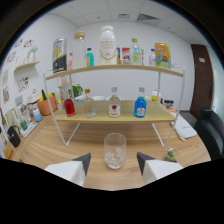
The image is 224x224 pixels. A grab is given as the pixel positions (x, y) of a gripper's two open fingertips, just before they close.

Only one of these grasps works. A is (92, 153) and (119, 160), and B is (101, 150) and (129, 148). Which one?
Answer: B

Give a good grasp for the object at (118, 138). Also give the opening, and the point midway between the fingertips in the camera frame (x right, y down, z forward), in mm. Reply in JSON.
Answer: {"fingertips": [[101, 147], [128, 146]], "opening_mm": 82, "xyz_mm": [9, 102, 243]}

